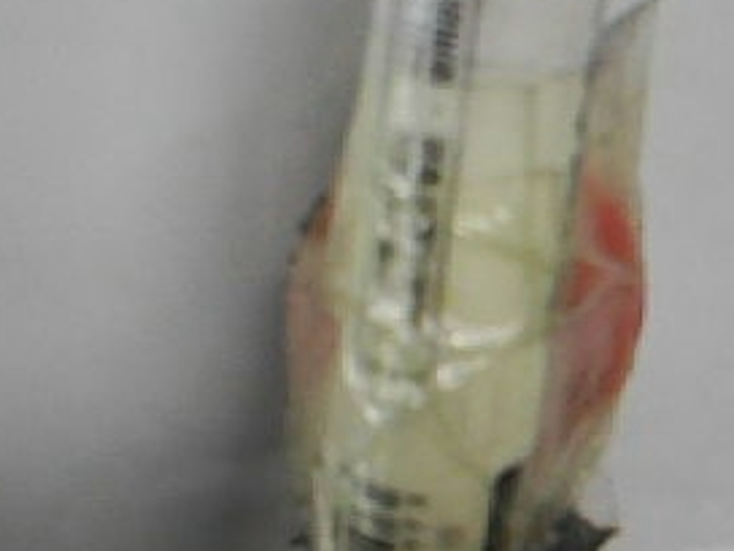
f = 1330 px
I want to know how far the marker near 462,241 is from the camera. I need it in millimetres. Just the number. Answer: 85
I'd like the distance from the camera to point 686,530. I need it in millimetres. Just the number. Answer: 148
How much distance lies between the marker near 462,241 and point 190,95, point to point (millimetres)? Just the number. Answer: 41
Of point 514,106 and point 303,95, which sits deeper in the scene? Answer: point 303,95
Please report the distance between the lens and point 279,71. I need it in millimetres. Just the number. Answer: 117
